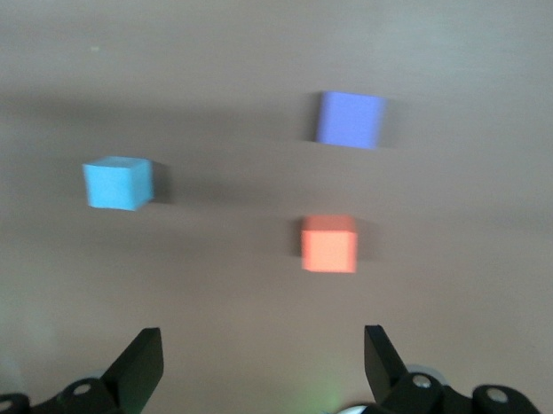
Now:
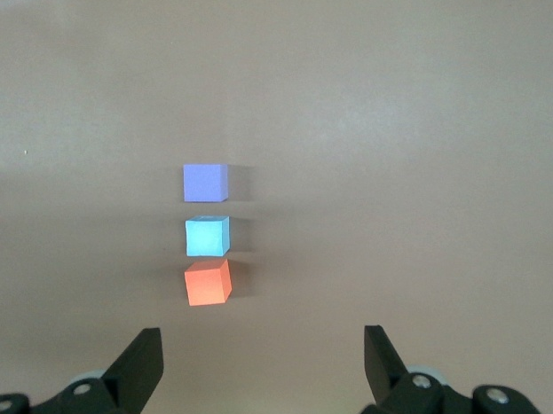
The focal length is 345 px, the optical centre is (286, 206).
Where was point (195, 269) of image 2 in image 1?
[319, 228]
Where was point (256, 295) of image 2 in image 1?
[378, 262]
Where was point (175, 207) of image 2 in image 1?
[295, 145]
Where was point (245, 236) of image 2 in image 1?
[379, 191]
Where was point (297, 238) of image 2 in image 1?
[446, 200]
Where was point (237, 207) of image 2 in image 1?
[377, 153]
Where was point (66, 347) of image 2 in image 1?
[143, 294]
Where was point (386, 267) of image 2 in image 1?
[547, 247]
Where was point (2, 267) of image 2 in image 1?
[69, 198]
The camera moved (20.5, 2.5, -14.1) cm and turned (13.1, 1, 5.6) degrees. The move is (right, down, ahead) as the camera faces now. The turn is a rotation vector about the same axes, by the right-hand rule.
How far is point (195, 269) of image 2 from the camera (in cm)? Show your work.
Match in image 1: (319, 228)
Lens distortion: small
Corrected for the turn = (319, 228) rotated by (-13.1, -1, -5.6) degrees = (320, 306)
Disparity in x = 320 - 195 = 125 px
Pixels from centre = 320 - 286 = 34 px
Depth = (focal length × move right - pixels from centre × move ahead) / disparity = (345 × 20.5 - 34 × (-14.1)) / 125 = (7072.5 - (-479.4)) / 125 = 7551.9 / 125 = 60.4 cm
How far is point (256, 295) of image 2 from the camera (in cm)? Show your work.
Match in image 1: (378, 262)
Lens distortion: small
Corrected for the turn = (378, 262) rotated by (-13.1, -1, -5.6) degrees = (386, 337)
Disparity in x = 386 - 256 = 130 px
Pixels from centre = 386 - 286 = 100 px
Depth = (focal length × move right - pixels from centre × move ahead) / disparity = (345 × 20.5 - 100 × (-14.1)) / 130 = (7072.5 - (-1410)) / 130 = 8482.5 / 130 = 65.2 cm
